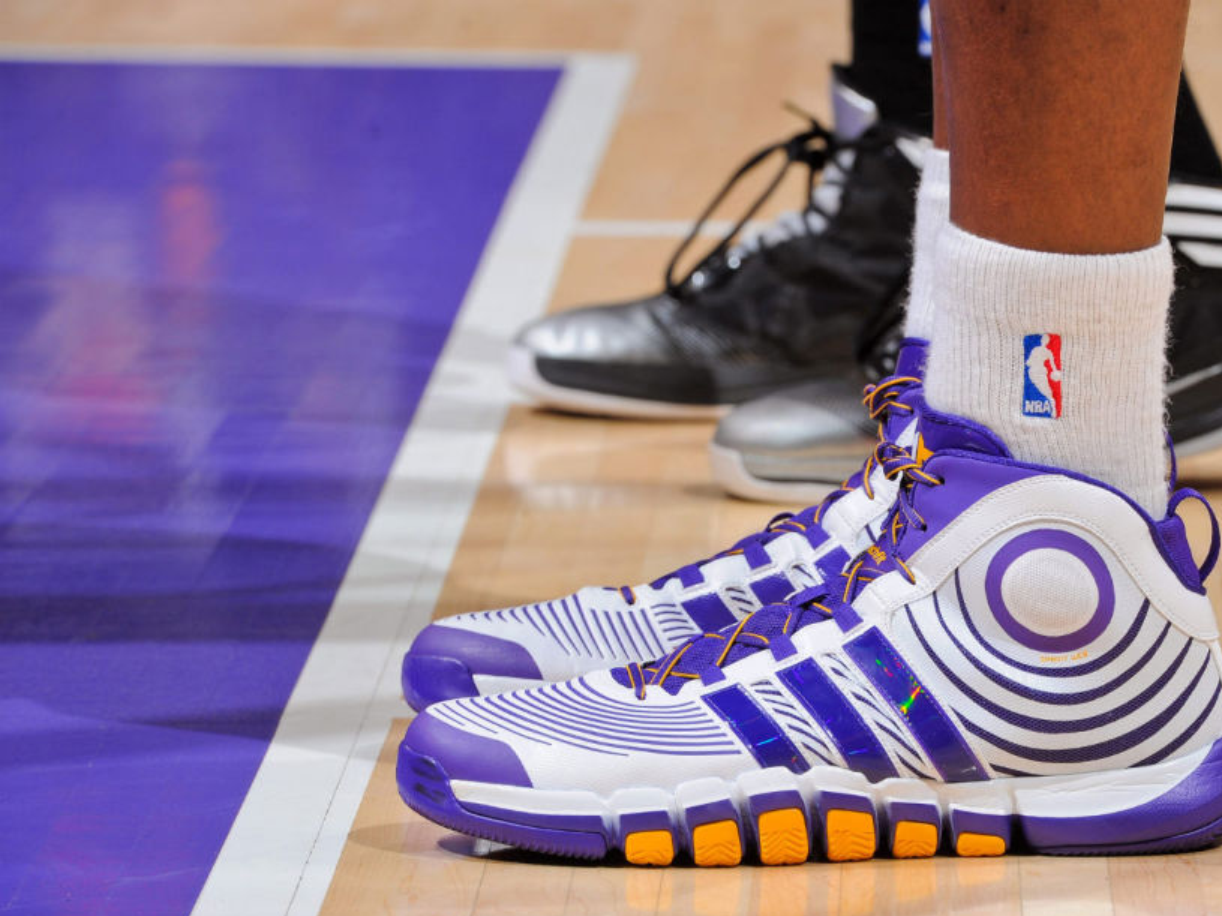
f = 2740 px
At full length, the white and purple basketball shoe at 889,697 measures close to 0.313 meters.
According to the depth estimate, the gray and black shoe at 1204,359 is 1.385 meters from the camera.
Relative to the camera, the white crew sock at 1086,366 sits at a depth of 1.003 meters.
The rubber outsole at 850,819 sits 1.042 meters from the camera.
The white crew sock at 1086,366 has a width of 0.093 meters.
